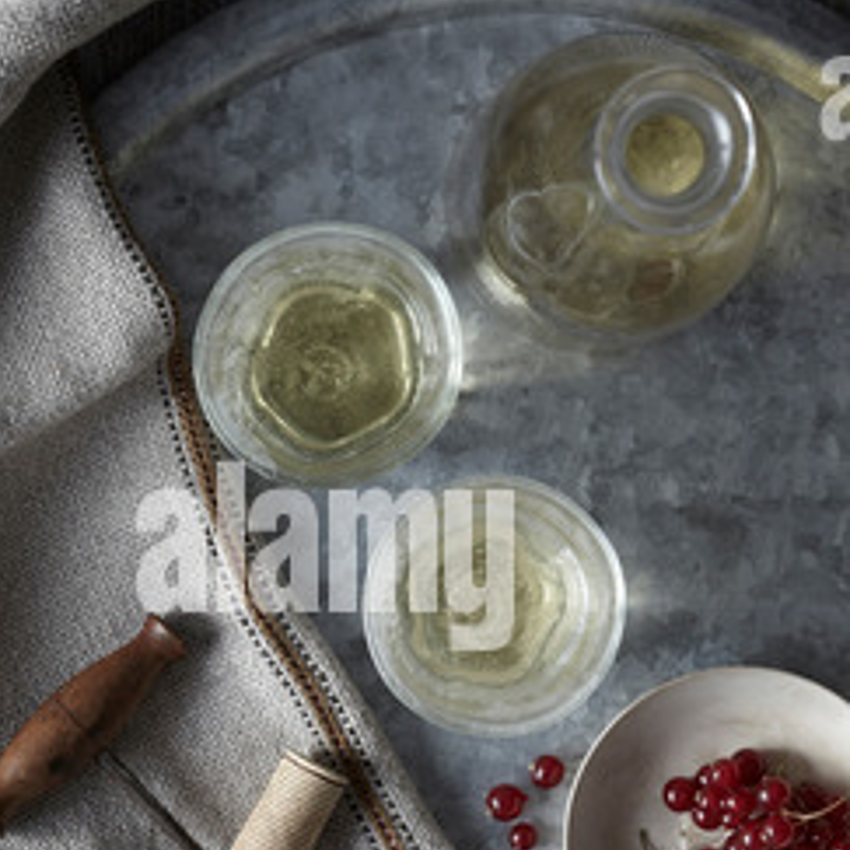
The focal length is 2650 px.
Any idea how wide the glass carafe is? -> 98 mm
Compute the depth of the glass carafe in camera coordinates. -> 850 mm
